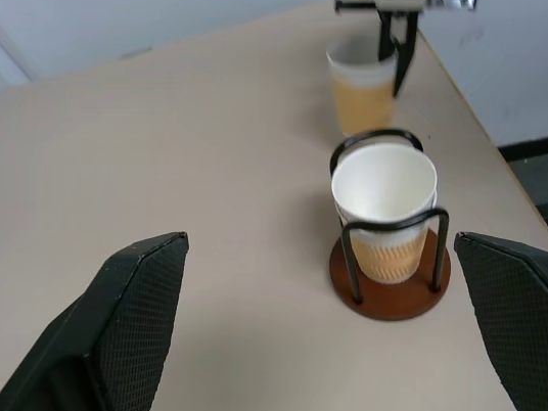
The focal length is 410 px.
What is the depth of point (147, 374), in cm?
7.6
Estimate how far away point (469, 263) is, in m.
0.098
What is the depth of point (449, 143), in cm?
42.3
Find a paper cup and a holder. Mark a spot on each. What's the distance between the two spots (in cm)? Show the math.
Paper cup: at (362, 80), depth ≈ 37.6 cm
Holder: at (412, 298), depth ≈ 32.5 cm
Gap across the image ≈ 19.6 cm
Depth gap = 37.6 − 32.5 = 5.1 cm
Distance = √(gap across the image² + depth gap²) = √(19.6² + 5.1²) = 20.3 cm
